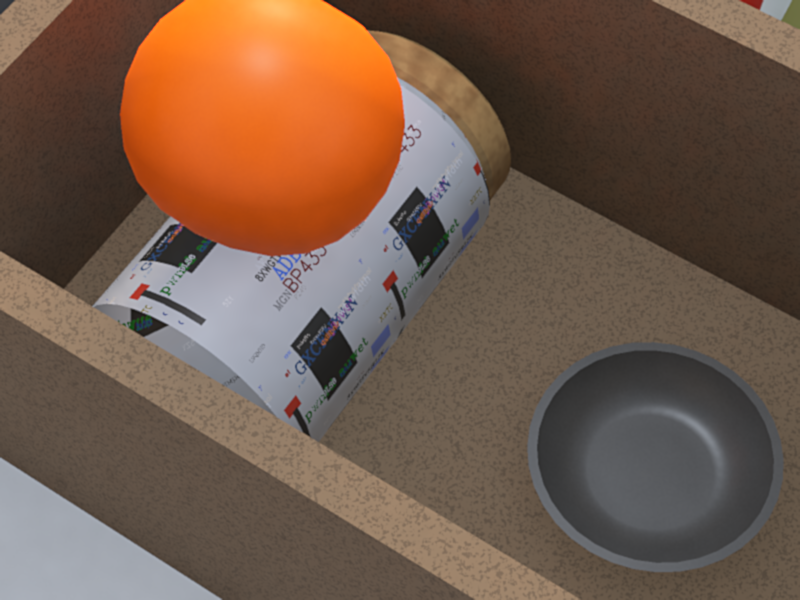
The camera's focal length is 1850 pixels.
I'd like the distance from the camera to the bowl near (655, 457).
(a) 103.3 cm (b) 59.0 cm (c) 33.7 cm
b
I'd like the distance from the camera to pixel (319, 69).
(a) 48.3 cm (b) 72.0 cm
a
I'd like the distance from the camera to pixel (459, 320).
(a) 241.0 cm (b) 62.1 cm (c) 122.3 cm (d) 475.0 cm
b
